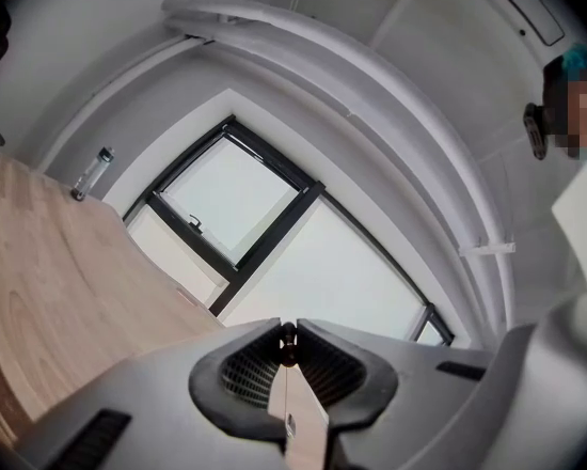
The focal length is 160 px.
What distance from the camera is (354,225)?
4.104 feet

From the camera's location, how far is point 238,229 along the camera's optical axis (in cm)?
109.5

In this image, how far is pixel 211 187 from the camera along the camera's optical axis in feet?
3.580

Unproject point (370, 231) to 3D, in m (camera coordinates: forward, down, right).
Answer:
(1.250, -0.033, 0.632)

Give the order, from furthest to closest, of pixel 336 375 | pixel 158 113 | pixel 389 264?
pixel 389 264
pixel 158 113
pixel 336 375

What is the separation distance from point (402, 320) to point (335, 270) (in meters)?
0.933

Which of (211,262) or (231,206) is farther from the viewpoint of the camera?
(231,206)

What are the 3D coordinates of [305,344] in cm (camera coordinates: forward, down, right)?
(7.9, 6.1, 0.7)

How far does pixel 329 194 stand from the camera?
4.071 feet

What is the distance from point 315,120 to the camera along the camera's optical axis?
978 millimetres

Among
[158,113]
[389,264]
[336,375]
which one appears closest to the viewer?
[336,375]

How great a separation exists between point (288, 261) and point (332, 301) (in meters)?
0.466

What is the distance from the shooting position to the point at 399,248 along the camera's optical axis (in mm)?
1129

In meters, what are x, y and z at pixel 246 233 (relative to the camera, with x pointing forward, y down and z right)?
(1.103, -0.012, -0.334)

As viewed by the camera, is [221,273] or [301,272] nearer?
[221,273]

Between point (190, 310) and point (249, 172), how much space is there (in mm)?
1011

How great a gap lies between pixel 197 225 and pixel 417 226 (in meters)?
1.596

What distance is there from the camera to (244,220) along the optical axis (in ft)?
3.653

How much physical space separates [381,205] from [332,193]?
0.381m

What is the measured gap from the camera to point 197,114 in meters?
0.847

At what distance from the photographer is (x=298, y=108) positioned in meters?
0.966

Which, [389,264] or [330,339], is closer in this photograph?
[330,339]

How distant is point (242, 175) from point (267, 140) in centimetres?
35.6
